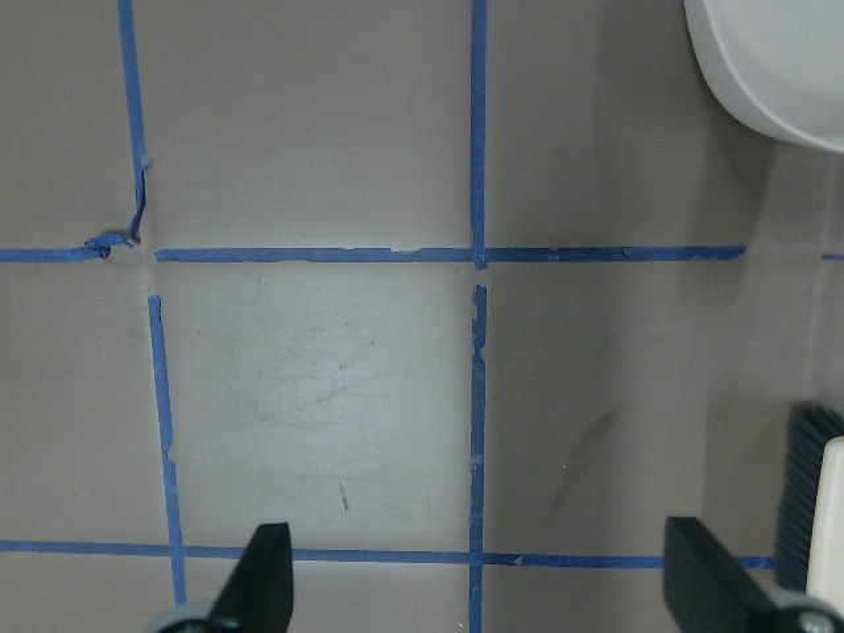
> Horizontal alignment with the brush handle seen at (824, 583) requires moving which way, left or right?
Right
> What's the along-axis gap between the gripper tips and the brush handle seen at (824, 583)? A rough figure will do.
Around 24 cm
